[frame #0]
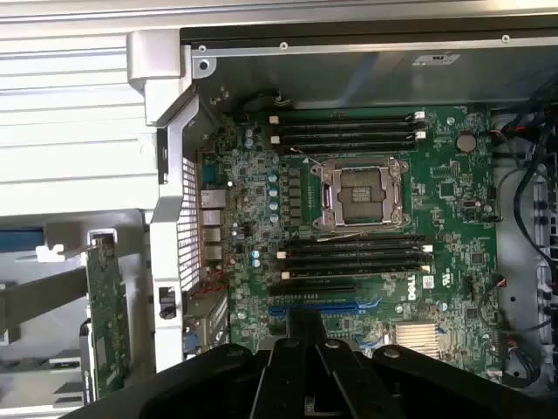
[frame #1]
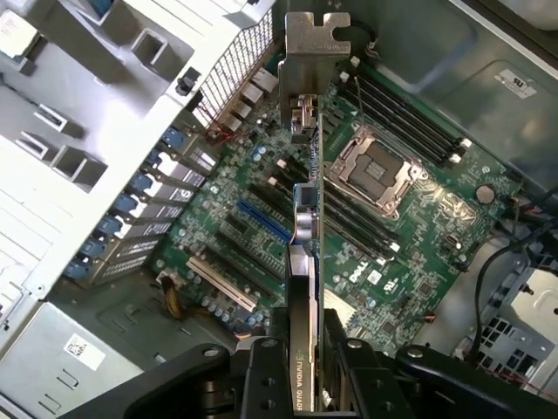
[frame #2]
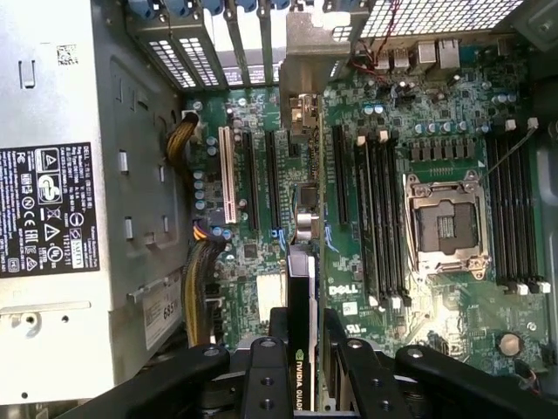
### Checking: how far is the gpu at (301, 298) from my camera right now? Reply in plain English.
I'd say 0.146 m.

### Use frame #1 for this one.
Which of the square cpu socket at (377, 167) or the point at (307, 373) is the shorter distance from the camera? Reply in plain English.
Going with the point at (307, 373).

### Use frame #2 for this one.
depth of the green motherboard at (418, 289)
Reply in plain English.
0.317 m, roughly.

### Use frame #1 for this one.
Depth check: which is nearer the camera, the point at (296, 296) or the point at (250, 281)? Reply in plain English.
The point at (296, 296) is nearer.

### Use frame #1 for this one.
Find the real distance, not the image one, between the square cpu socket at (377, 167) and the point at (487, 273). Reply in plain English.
Somewhere around 0.178 m.

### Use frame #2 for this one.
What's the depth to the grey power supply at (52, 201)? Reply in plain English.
I'd say 0.171 m.

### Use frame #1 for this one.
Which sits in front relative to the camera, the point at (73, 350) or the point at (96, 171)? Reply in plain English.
The point at (73, 350) is closer.

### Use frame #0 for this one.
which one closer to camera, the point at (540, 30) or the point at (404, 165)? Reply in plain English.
The point at (540, 30).

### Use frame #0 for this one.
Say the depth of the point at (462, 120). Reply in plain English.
It's about 0.360 m away.

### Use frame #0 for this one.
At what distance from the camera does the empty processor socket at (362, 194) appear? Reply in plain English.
The camera is 0.358 m from the empty processor socket at (362, 194).

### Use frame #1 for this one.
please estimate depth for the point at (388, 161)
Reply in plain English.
It's 0.374 m away.

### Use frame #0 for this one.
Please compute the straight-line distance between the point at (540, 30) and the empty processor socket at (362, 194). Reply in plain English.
~0.189 m

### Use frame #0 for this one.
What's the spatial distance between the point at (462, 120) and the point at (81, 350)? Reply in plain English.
~0.431 m

